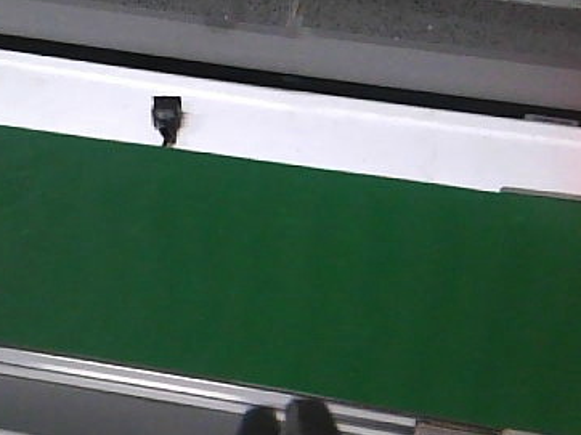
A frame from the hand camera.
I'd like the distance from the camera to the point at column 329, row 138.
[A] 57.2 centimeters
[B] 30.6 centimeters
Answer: A
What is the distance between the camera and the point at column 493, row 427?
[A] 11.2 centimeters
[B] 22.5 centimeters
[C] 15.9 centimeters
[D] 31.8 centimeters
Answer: D
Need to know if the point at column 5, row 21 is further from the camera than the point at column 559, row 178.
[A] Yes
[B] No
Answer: A
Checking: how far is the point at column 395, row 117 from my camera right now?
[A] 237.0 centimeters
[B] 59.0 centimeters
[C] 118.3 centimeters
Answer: B
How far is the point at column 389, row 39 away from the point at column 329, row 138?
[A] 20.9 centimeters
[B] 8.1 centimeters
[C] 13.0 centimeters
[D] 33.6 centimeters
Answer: B
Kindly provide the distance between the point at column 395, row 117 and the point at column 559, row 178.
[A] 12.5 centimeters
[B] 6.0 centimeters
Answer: A
